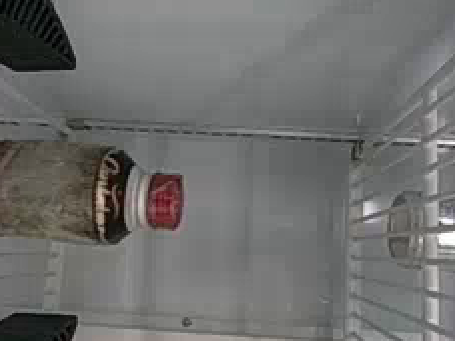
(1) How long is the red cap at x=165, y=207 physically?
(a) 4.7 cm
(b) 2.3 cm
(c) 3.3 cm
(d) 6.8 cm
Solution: (c)
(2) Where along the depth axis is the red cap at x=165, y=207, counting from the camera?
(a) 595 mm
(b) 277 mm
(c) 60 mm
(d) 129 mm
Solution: (b)
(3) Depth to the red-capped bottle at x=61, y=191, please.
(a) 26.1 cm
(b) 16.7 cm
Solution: (a)
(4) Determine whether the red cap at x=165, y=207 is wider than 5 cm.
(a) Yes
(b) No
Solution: (b)
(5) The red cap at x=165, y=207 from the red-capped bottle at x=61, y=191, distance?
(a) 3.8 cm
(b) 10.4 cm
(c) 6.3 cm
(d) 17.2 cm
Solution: (c)
